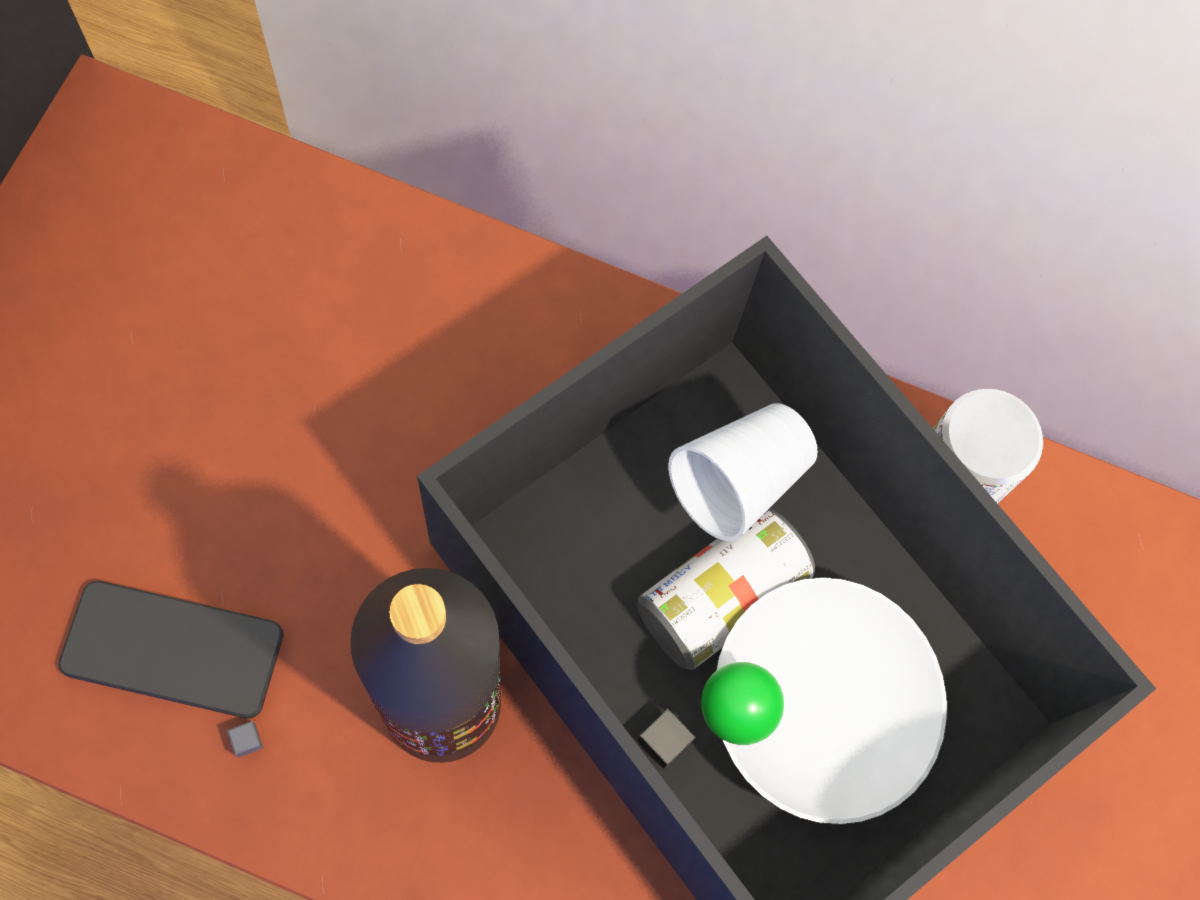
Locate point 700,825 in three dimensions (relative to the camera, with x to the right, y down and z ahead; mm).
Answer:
(73, 272, 1102)

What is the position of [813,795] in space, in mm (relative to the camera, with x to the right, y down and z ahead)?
(153, 248, 1091)

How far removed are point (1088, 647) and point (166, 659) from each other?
25.63 inches

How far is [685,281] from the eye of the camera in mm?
1830

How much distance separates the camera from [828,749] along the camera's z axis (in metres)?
1.12

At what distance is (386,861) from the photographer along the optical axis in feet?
3.56

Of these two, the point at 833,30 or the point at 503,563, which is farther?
the point at 833,30

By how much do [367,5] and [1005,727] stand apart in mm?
947

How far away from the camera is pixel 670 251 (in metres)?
1.77

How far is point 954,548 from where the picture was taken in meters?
1.10

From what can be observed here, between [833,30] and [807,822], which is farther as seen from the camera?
[833,30]

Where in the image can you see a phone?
(171, 649)

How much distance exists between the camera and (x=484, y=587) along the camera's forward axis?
3.438ft

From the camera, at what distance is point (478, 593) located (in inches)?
35.78

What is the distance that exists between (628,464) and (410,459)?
170 mm

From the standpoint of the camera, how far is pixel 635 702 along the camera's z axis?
1.13 meters

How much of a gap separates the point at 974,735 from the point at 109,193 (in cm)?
80.7

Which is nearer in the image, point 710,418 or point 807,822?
point 807,822

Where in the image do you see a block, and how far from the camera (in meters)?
[245,739], 1.088 meters
